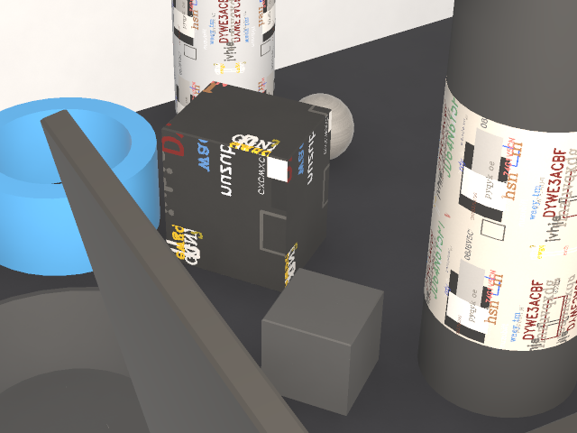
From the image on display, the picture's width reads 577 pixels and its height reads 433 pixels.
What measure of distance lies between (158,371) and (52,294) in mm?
258

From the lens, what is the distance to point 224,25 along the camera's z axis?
70.8 centimetres

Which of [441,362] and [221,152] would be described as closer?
[441,362]

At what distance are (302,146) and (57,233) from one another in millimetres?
133

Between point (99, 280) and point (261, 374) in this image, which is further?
point (99, 280)

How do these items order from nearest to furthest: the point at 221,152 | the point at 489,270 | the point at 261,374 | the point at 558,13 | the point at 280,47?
the point at 261,374, the point at 558,13, the point at 489,270, the point at 221,152, the point at 280,47

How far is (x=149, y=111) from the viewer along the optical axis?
0.780 meters

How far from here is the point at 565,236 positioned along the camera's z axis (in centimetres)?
50.4

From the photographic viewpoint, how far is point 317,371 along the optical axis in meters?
0.550

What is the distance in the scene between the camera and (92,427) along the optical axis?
544 millimetres

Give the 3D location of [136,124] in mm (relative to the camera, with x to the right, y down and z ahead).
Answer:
(-83, -50, 673)

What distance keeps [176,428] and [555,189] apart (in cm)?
20.4

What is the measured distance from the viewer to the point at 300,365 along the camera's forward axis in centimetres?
55.3

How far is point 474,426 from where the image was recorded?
1.821 ft

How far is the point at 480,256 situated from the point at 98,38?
1.381 feet

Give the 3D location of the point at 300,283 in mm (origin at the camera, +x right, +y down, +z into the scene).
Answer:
(6, 31, 569)

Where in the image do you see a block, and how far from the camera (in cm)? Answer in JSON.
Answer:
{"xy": [322, 340], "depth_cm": 53.9}

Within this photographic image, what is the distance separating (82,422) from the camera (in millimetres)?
547
